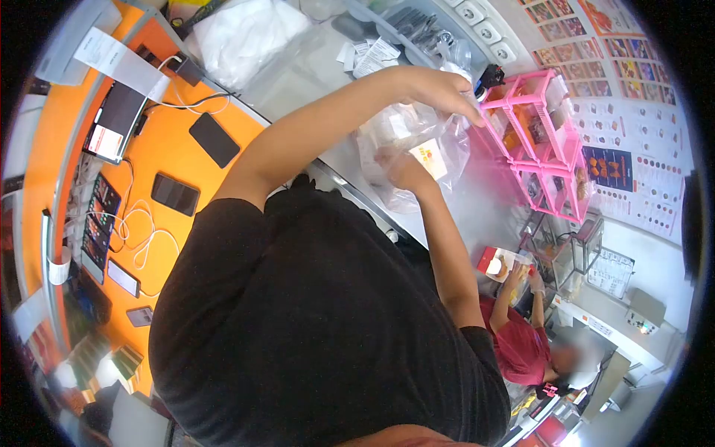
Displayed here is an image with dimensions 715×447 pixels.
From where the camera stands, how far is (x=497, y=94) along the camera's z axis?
651 millimetres

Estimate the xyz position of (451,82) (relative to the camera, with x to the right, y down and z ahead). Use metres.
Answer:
(0.128, -0.183, 0.226)

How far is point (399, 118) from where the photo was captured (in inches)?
19.79

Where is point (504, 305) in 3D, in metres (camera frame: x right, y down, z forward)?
(0.696, 0.352, 0.816)

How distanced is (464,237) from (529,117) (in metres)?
0.575

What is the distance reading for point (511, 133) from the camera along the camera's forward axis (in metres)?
0.744

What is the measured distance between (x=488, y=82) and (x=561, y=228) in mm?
1195

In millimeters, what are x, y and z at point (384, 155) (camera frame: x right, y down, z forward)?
(70, -148, 453)

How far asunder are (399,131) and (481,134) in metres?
0.521

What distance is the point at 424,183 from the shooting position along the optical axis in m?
0.401

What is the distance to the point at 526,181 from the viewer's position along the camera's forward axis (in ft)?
2.712

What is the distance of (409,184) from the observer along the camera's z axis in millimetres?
400

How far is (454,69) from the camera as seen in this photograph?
511mm

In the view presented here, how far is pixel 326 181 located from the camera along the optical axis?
1.540m

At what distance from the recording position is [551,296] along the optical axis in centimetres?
126.4

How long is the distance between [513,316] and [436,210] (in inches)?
29.56
